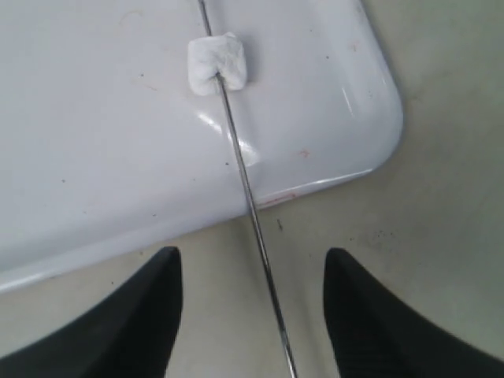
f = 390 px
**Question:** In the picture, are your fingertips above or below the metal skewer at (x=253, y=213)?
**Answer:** The fingertips appear below the metal skewer at (x=253, y=213) in the picture.

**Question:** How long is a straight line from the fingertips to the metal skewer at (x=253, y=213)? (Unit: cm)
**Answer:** My estimate: 4.0 centimetres.

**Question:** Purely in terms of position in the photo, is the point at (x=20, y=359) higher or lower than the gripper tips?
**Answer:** In the photo, the point at (x=20, y=359) appears lower than the gripper tips.

